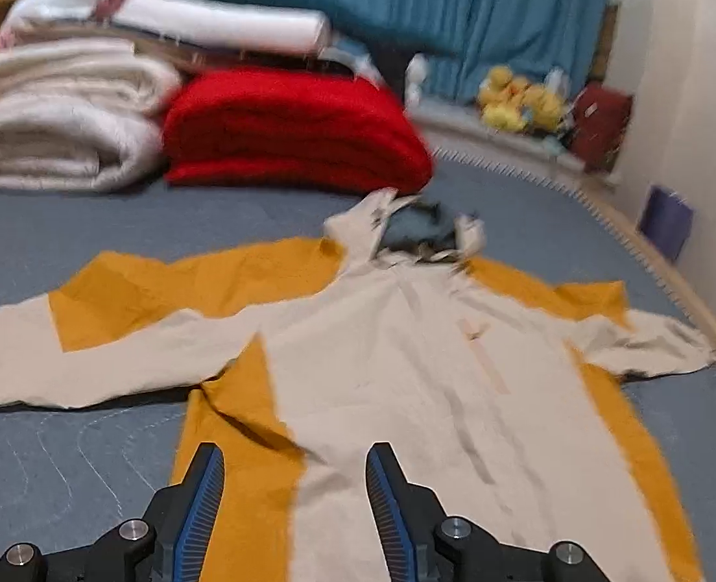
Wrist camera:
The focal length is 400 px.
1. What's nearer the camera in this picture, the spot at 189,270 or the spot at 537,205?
spot at 189,270
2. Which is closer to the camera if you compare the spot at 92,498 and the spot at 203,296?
spot at 92,498
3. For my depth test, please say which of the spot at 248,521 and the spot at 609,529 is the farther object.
spot at 609,529
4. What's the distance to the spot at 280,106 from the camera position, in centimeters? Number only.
70.8
